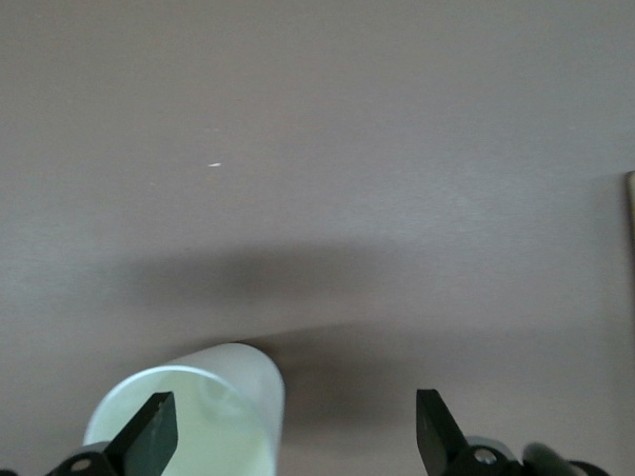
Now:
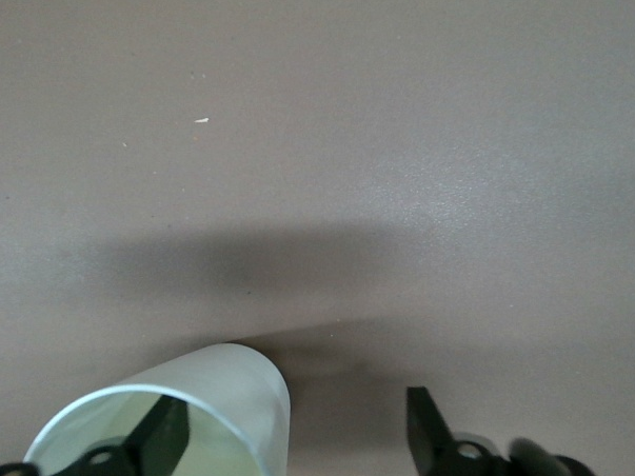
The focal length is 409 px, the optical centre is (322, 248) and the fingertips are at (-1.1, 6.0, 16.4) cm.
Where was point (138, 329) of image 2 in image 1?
[161, 331]
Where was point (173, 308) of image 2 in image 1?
[190, 314]
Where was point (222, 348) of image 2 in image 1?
[229, 347]
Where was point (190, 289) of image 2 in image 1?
[204, 299]
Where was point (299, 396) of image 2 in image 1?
[292, 386]
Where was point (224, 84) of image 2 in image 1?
[232, 137]
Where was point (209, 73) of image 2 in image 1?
[219, 127]
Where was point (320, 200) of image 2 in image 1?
[309, 228]
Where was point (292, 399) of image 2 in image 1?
[288, 388]
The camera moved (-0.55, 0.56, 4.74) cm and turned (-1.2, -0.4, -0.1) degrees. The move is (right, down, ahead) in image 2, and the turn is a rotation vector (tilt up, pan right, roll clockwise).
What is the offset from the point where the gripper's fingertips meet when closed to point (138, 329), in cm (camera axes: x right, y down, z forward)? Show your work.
Match in image 1: (161, 331)
Lens distortion: small
Without the rotation = (161, 331) rotated by (1.2, 0.4, 0.1) degrees = (165, 322)
Parallax in x = 165 − 138 = 27 px
Pixels from centre = 165 − 322 = -157 px
Depth = (focal length × move right − pixels from centre × move ahead) / parallax = (409 × (-0.55) − (-157) × 4.74) / 27 = (-224.95 − (-744.18)) / 27 = 519.23 / 27 = 19.2 cm
Right of the camera = (x − centre x) × depth / focal length = (138 − 322) × 19.2 / 409 = -8.6 cm
Down from the camera = (y − centre y) × depth / focal length = (329 − 248) × 19.2 / 409 = 3.8 cm
Offset = (right, down, depth) − fingertips = (-8.6, 3.8, 19.2) − (-1.1, 6.0, 16.4) = (-7.5, -2.2, 2.8) cm
Is that point where the fingertips would close? no
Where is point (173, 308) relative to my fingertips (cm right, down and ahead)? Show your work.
Match in image 1: (190, 314)
Lens distortion: small
Without the rotation = (190, 314) rotated by (1.2, 0.4, 0.1) degrees = (193, 305)
Parallax in x = 193 − 173 = 20 px
Pixels from centre = 193 − 322 = -129 px
Depth = (focal length × move right − pixels from centre × move ahead) / parallax = (409 × (-0.55) − (-129) × 4.74) / 20 = (-224.95 − (-611.46)) / 20 = 386.51 / 20 = 19.3 cm
Right of the camera = (x − centre x) × depth / focal length = (173 − 322) × 19.3 / 409 = -7.0 cm
Down from the camera = (y − centre y) × depth / focal length = (308 − 248) × 19.3 / 409 = 2.8 cm
Offset = (right, down, depth) − fingertips = (-7.0, 2.8, 19.3) − (-1.1, 6.0, 16.4) = (-5.9, -3.2, 2.9) cm
Is that point where the fingertips would close? no
